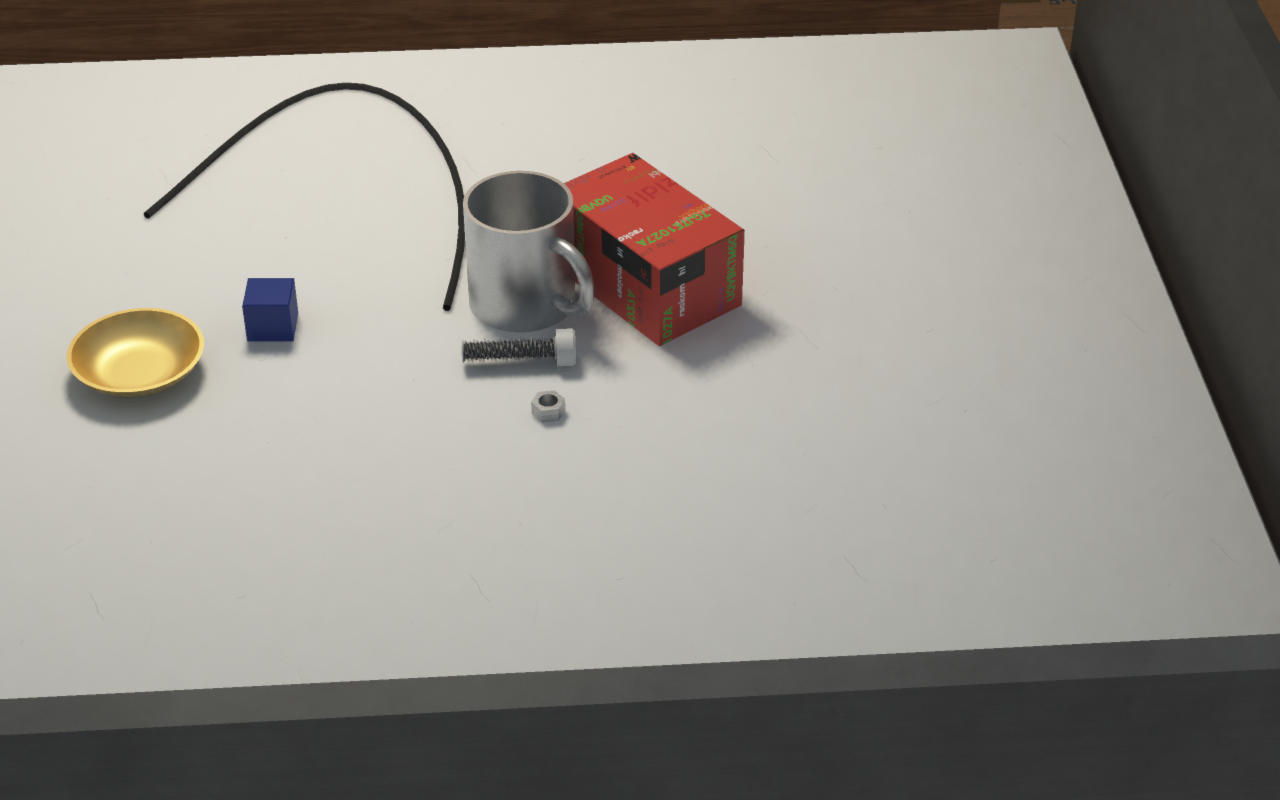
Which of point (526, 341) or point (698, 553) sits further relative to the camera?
point (526, 341)

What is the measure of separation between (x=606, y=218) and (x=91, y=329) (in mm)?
352

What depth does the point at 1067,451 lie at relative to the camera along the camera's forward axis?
1447 millimetres

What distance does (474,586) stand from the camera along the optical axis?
1352 millimetres

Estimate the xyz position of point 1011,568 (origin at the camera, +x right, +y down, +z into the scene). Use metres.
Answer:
(0.223, 0.101, 1.364)

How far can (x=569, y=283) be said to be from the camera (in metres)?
1.54

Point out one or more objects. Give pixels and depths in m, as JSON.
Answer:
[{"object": "cube", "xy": [270, 309], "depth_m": 1.515}, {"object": "nut", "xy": [545, 401], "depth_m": 1.478}]

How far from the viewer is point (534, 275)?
1.51 metres

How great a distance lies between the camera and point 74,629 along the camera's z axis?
4.345ft

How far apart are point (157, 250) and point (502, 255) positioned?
0.28 metres

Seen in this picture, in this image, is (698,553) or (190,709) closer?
(190,709)

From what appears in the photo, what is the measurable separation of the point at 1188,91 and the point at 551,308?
18.26 inches

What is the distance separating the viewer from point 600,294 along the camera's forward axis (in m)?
1.56

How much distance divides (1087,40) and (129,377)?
2.683 feet

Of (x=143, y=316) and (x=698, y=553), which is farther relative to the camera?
(x=143, y=316)

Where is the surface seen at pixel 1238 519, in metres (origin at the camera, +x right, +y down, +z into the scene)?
(0.369, 0.074, 1.398)

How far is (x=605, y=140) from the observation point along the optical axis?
1.72m

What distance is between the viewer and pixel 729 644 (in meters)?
1.31
